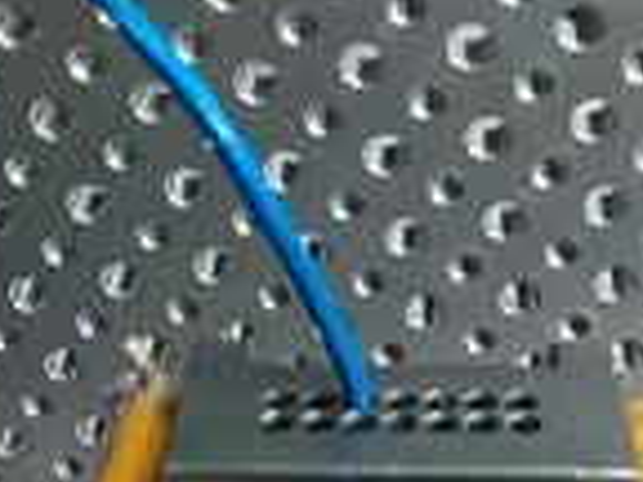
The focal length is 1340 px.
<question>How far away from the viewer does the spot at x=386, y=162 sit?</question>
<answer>26 centimetres or so.</answer>
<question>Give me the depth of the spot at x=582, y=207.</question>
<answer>Depth: 26 centimetres.</answer>
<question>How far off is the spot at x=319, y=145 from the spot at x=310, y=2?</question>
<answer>roughly 3 centimetres</answer>
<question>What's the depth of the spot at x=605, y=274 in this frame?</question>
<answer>I'd say 28 centimetres.</answer>
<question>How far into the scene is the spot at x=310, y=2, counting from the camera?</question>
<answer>24 centimetres, roughly.</answer>
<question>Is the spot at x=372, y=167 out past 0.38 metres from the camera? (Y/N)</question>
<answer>N.</answer>
